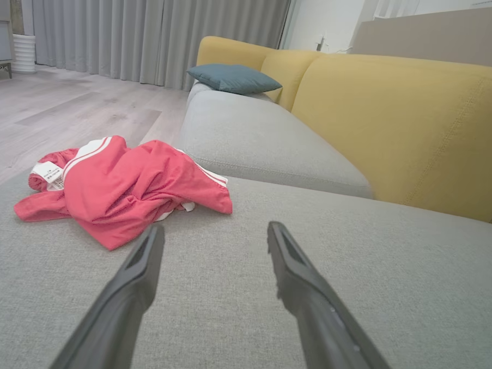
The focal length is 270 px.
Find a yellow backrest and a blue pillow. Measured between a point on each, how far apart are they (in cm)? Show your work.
Yellow backrest: pixel (438, 124), depth ≈ 61.2 cm
Blue pillow: pixel (237, 79), depth ≈ 161.5 cm
Gap in the image plane ≈ 70.5 cm
Depth gap = 161.5 - 61.2 = 100.3 cm
Total distance = sqrt(gap in the image plane^2 + depth gap^2) = sqrt(70.5^2 + 100.3^2) = 122.6 cm
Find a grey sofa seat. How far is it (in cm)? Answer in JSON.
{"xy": [244, 138], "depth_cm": 76.3}
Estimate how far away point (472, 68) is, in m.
0.598
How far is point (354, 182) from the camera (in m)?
0.718
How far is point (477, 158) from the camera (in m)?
0.601
